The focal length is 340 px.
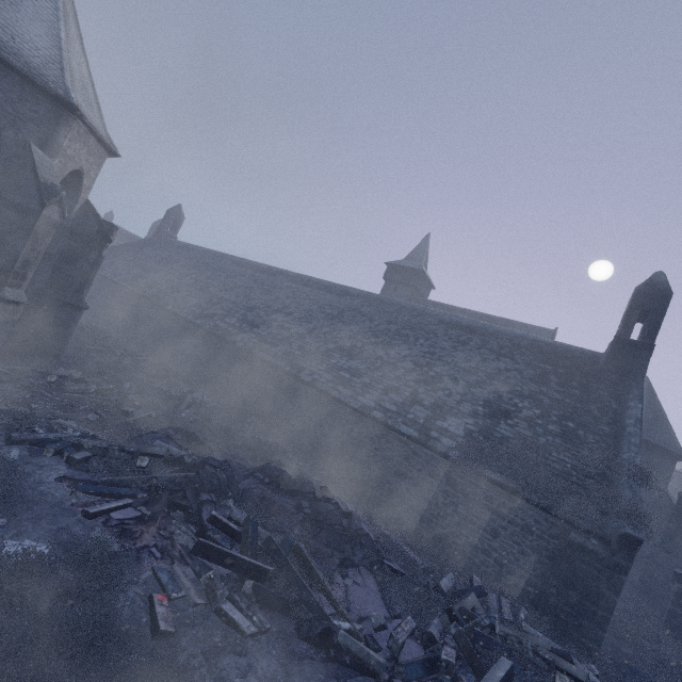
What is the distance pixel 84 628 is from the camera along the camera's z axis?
3.85 metres

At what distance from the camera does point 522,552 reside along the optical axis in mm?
9359

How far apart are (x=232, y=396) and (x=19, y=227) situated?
1027 cm

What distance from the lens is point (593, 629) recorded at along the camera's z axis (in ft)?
26.3

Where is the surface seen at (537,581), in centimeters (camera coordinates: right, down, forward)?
(521, 636, 903)

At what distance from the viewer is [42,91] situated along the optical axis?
8.70m

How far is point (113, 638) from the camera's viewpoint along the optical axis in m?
3.69

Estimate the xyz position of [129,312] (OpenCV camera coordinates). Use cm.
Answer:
(-1520, -203, 2450)

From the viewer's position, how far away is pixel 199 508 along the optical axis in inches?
263

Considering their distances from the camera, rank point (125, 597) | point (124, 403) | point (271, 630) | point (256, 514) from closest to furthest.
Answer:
point (125, 597) → point (271, 630) → point (256, 514) → point (124, 403)

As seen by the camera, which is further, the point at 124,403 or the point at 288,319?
the point at 288,319

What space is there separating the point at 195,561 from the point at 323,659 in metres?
2.53

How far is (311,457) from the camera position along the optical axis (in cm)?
1357

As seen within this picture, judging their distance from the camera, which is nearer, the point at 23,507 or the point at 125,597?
the point at 125,597

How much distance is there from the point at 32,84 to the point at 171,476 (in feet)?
33.7

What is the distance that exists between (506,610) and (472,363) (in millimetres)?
8834

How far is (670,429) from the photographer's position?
70.0 feet

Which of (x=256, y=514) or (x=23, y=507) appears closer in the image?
(x=23, y=507)

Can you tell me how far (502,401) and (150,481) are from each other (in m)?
11.5

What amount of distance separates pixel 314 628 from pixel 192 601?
1.98 meters

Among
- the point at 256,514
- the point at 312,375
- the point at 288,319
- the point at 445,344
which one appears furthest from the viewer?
the point at 288,319

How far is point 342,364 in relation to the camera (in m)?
15.4

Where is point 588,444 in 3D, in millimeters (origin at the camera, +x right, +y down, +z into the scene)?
(7896, 3311, 10867)
